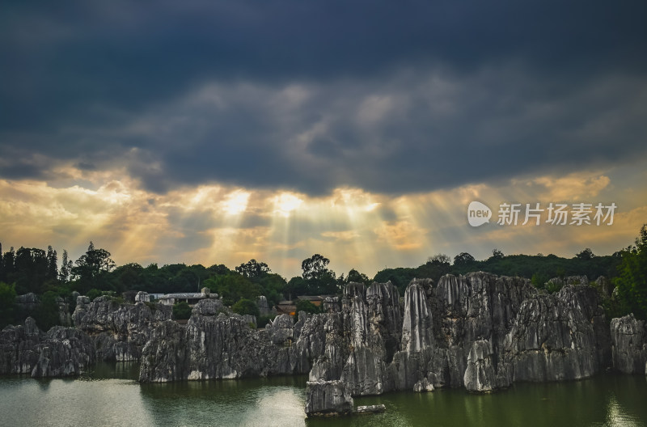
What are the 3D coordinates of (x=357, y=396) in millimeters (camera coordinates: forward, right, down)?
(35719, 2141, 11683)

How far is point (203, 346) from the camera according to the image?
47250mm

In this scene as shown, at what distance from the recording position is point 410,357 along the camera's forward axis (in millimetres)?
38250

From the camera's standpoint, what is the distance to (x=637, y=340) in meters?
38.9

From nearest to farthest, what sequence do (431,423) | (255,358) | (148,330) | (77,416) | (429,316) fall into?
(431,423) < (77,416) < (429,316) < (255,358) < (148,330)

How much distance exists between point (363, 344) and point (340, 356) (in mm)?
2016

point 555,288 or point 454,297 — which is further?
point 555,288

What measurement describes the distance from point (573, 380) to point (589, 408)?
834 cm

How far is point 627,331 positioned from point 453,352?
1279 centimetres

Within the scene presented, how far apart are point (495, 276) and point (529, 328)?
6195 mm

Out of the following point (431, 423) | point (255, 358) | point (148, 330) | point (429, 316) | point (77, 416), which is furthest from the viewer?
point (148, 330)

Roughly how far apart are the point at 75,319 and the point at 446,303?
187 ft

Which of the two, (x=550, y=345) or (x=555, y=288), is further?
(x=555, y=288)

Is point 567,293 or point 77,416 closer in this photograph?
point 77,416

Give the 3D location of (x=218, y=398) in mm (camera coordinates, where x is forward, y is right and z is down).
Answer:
(37812, -7071, 12477)

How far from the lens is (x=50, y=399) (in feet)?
126

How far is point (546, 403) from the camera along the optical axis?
1244 inches

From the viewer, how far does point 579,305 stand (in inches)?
1677

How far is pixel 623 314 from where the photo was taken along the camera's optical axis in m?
43.0

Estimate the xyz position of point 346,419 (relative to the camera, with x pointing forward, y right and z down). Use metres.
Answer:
(29.78, 1.23, 10.95)

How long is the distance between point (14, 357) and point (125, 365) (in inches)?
451

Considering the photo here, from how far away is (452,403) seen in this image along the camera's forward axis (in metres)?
32.7

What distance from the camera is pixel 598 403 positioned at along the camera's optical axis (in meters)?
31.0
